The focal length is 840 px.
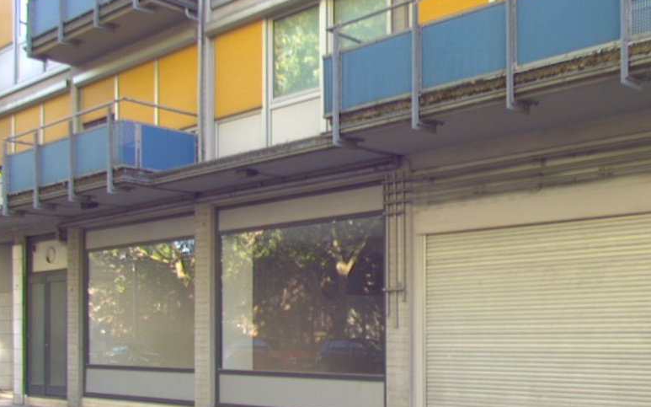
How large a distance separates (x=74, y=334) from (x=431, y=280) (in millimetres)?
8401

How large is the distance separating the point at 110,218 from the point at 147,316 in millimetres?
2625

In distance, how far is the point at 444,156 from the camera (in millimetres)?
10166

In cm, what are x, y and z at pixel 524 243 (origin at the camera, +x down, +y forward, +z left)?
(43, 932, -223)

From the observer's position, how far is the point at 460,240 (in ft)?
32.9

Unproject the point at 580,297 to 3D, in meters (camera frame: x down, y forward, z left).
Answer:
(0.97, 8.83, -2.74)

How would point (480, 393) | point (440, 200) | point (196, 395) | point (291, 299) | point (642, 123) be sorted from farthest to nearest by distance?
point (291, 299)
point (196, 395)
point (440, 200)
point (480, 393)
point (642, 123)

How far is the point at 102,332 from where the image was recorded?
53.1ft

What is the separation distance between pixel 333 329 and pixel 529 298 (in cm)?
1174

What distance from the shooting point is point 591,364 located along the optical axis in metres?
8.63

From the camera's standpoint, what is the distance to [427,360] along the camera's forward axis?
10.1m

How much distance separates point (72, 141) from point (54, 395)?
550 centimetres

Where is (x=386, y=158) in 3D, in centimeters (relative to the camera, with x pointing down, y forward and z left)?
(-54, 1078, -78)

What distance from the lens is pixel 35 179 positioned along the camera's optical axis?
1432cm

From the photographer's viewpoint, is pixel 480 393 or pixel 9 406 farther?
pixel 9 406

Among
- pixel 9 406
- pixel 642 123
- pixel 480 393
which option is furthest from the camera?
pixel 9 406

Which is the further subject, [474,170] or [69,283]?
[69,283]

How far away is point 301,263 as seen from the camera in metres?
20.1

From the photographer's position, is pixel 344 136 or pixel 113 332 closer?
pixel 344 136

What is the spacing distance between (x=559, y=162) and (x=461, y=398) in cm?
290

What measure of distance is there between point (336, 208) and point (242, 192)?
1.73 meters

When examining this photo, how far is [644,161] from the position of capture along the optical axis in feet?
27.8

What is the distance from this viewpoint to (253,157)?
11.2 m
